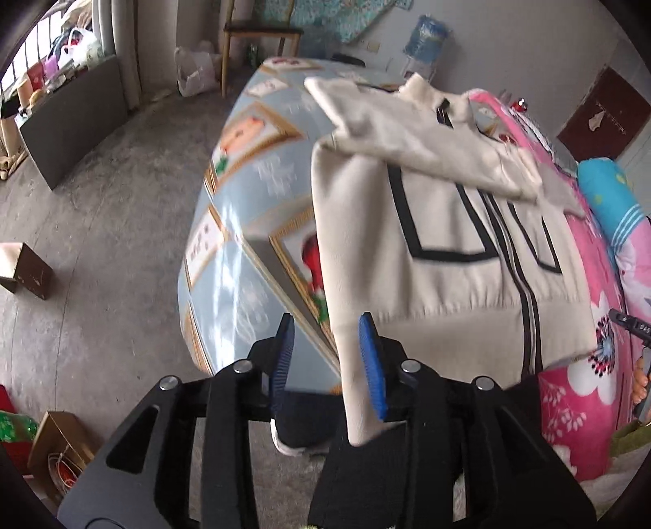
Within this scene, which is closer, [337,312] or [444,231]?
[337,312]

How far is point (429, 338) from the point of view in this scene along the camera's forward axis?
0.570ft

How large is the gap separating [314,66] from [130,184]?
0.787 meters

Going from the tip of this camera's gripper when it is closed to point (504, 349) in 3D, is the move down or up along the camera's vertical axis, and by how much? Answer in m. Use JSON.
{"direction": "down", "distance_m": 0.050}

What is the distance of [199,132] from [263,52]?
3.344ft

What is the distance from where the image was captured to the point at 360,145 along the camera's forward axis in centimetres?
26.1

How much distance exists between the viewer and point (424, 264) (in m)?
0.212

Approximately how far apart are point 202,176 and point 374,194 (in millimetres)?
798

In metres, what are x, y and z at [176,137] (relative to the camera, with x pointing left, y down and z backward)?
(0.667, -0.539, -0.864)

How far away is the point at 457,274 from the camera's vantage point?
0.703ft

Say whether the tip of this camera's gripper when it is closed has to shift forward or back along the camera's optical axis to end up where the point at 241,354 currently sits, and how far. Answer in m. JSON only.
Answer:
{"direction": "forward", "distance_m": 0.025}

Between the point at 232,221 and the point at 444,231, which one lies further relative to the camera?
the point at 444,231

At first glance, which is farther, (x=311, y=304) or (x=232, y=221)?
(x=232, y=221)

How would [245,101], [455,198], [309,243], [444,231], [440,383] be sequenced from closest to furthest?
1. [440,383]
2. [309,243]
3. [444,231]
4. [455,198]
5. [245,101]

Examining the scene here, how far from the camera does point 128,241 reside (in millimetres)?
617

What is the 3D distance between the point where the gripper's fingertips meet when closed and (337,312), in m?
0.045

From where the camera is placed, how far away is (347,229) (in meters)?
0.205

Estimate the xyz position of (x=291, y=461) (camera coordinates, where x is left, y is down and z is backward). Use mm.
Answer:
(89, 509, -471)

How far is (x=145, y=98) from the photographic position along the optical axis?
95.4 cm

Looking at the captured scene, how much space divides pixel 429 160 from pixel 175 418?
346 mm

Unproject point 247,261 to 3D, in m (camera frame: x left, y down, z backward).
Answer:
(0.062, 0.002, -0.187)

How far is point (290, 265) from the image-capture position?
192 millimetres

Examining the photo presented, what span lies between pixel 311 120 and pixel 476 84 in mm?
2355

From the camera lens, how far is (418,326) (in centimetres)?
17.9

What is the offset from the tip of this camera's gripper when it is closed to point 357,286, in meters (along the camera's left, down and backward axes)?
(-0.023, -0.015, -0.054)

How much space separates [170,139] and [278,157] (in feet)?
3.198

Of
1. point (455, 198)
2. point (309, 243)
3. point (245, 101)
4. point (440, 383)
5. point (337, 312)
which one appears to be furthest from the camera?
point (245, 101)
